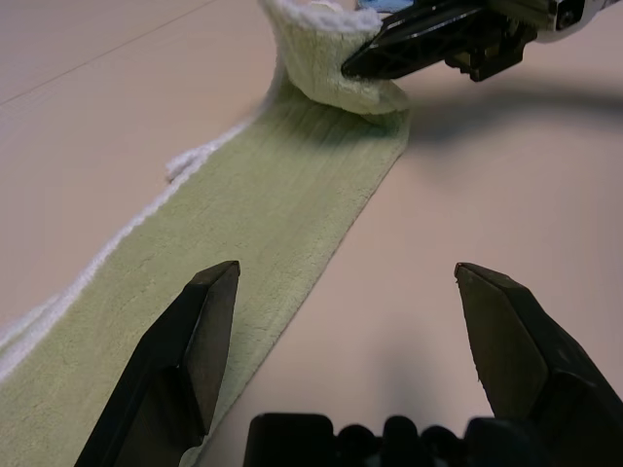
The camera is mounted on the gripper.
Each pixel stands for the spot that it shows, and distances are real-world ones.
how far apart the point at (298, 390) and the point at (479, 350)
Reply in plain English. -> roughly 92 mm
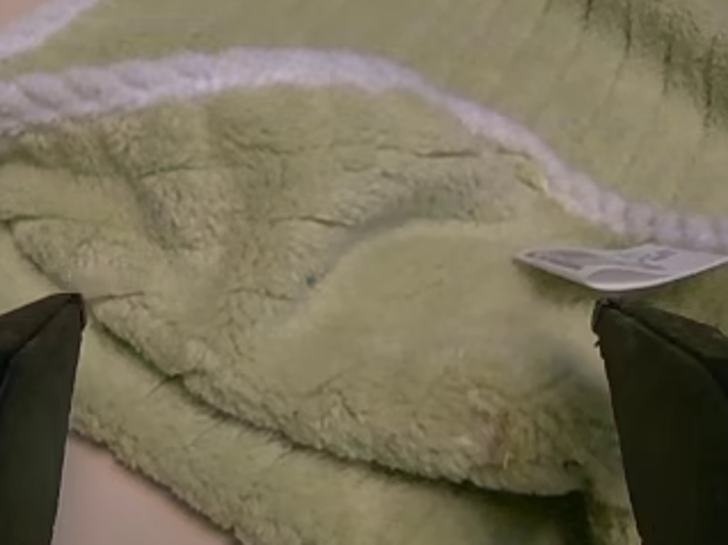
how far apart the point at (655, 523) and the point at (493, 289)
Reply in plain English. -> roughly 71 mm
